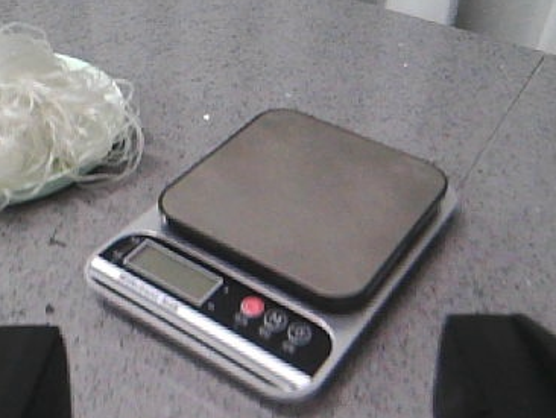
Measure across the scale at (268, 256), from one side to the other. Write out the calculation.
Physical span: about 14.3 cm
Edges: (187, 172), (376, 312)
Span in pixels = sqrt((376 - 187)^2 + (312 - 172)^2) = 235 px
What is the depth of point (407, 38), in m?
0.696
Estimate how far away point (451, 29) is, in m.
0.718
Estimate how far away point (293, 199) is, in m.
0.450
